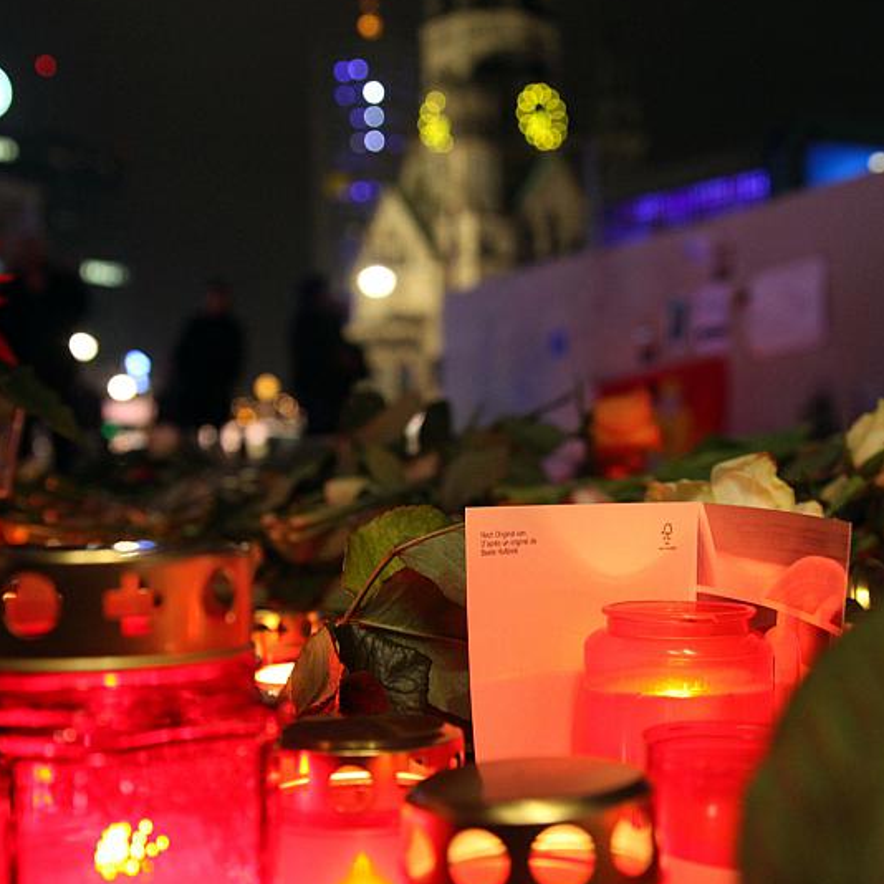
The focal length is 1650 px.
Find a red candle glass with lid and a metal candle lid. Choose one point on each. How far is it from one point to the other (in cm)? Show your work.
Red candle glass with lid: at (669, 672), depth ≈ 52.3 cm
Metal candle lid: at (101, 605), depth ≈ 42.6 cm
Offset across the image ≈ 15.9 cm
Depth offset = 52.3 - 42.6 = 9.7 cm
Total distance = √(offset across the image² + depth offset²) = √(15.9² + 9.7²) = 18.6 cm
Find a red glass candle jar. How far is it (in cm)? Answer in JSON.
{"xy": [345, 861], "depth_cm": 45.3}
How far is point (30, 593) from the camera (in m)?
0.443
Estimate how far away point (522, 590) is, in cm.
60.5
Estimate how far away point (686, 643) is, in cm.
52.5
